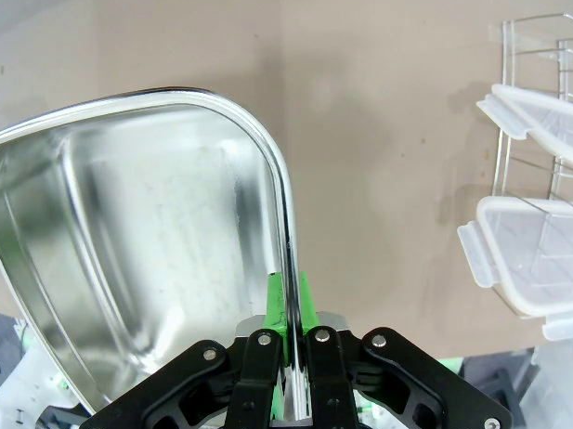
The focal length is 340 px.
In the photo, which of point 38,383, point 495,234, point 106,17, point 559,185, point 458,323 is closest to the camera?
point 495,234

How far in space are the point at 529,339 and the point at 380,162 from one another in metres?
0.379

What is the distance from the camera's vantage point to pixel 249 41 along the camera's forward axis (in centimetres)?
29.7

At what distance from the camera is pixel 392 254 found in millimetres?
365

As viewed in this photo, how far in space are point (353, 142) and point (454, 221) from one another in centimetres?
14.7

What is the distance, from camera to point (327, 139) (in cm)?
32.7

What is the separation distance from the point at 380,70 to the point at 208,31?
17.3 cm

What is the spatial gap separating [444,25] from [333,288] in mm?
314

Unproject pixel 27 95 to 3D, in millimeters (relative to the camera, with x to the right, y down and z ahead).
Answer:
(-327, -152, 318)

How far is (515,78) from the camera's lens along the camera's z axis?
289 millimetres

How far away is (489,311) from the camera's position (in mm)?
386

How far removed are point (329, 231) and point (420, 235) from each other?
0.103 m

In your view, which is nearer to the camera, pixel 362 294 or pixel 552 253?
pixel 552 253

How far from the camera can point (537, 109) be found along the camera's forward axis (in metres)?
0.275

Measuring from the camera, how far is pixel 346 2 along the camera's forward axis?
27.9 centimetres

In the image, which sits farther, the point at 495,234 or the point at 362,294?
the point at 362,294

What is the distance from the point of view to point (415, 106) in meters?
0.310

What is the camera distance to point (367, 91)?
1.013ft

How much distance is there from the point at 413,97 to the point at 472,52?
8.6 cm

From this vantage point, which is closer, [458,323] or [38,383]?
[458,323]

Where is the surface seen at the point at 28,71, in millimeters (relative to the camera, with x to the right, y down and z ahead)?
(-324, -182, 308)

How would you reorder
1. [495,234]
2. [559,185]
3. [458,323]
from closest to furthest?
[495,234], [559,185], [458,323]

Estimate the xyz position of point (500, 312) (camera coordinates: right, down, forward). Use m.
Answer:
(0.293, 0.134, 0.386)
